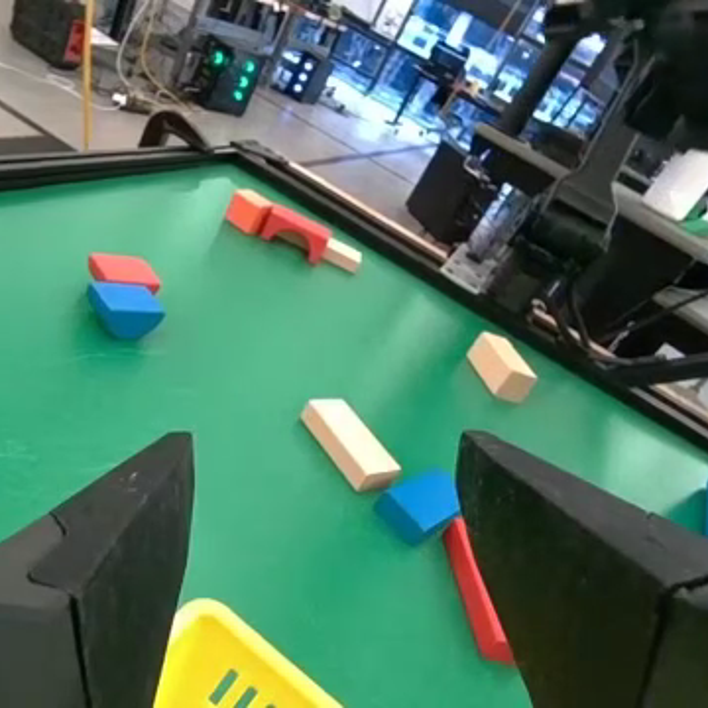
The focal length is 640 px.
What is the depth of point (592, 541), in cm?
6.9
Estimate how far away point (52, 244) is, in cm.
42.9
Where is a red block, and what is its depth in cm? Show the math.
Position in the image: (115, 268)
Edge pixels: (90, 263), (157, 277)
Size in the image = √((157 − 90)² + (277 − 263)²) = 68 px
True size ≈ 4.2 cm
Depth = focal length × true size / size in the image = 640 × 4.2 / 68 = 39.5 cm
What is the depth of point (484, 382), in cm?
55.4
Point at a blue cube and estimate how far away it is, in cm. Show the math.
Position in the image: (415, 508)
Edge pixels: (403, 480), (441, 528)
Size in the image = √((441 − 403)² + (528 − 480)²) = 61 px
True size ≈ 3.2 cm
Depth = focal length × true size / size in the image = 640 × 3.2 / 61 = 33.6 cm
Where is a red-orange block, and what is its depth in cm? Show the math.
Position in the image: (286, 223)
Edge pixels: (265, 218), (325, 248)
Size in the image = √((325 − 265)² + (248 − 218)²) = 67 px
True size ≈ 6.2 cm
Depth = focal length × true size / size in the image = 640 × 6.2 / 67 = 59.2 cm
